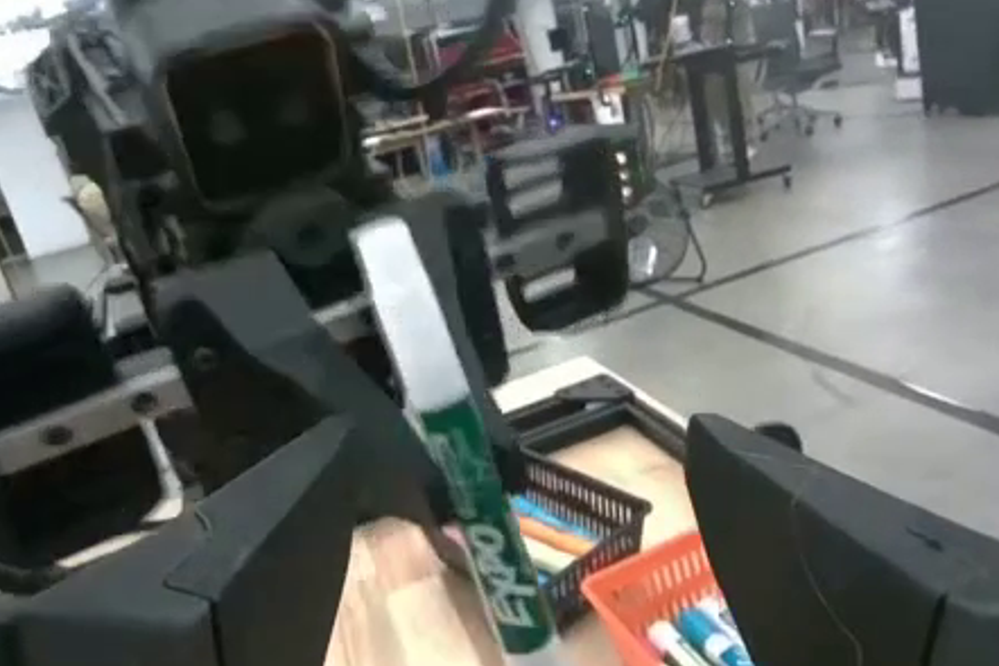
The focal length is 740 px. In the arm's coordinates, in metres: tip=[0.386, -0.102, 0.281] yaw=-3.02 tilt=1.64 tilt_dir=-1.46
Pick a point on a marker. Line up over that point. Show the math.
Marker: pixel (453, 466)
Going straight down, the gripper lands at: (545, 586)
Error right in the picture ~ -0.011 m
Error up in the picture ~ 0.005 m
Picture right, in the arm's axes = (cos(yaw), sin(yaw)) = (cos(-3.02), sin(-3.02)) = (-0.993, -0.121)
Picture up, in the arm's axes = (-sin(yaw), cos(yaw)) = (0.121, -0.993)
Move = error right * picture right + error up * picture up = -0.011 * (-0.993, -0.121) + 0.005 * (0.121, -0.993) = (0.012, -0.004) m
New position = tip + move = (0.386, -0.102) + (0.012, -0.004) = (0.398, -0.106) m
Distance to move = sqrt(0.012**2 + (-0.004)**2) = 0.013 m
Lined up before moving (within 0.02 m)? 0.013 < 0.02, so yes
